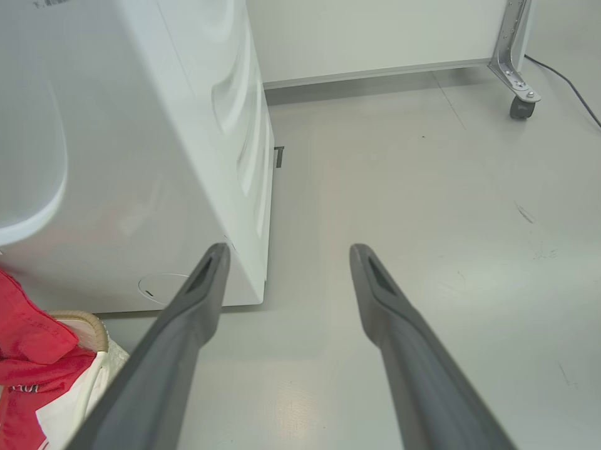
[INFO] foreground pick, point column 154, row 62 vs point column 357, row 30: point column 154, row 62
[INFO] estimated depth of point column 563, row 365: 378mm
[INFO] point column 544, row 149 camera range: 647mm
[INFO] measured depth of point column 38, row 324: 316mm
